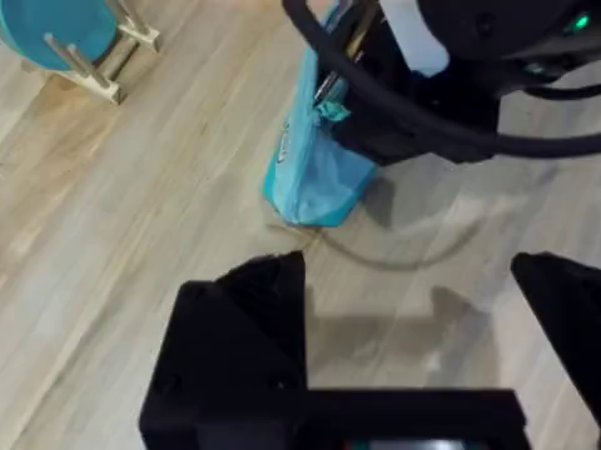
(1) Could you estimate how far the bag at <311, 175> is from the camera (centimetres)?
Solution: 34.0 cm
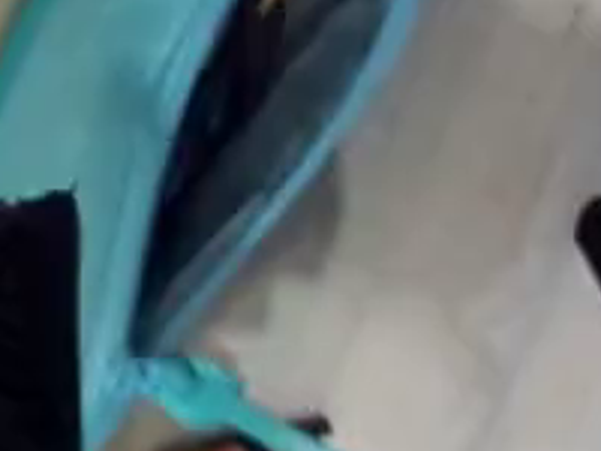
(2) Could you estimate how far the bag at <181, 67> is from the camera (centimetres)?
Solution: 28.7 cm
